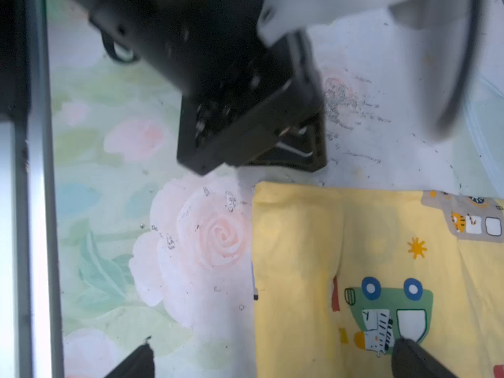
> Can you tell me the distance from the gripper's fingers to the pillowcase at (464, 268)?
245mm
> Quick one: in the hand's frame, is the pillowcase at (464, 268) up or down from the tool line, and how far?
down 69mm
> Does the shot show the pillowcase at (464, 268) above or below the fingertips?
above
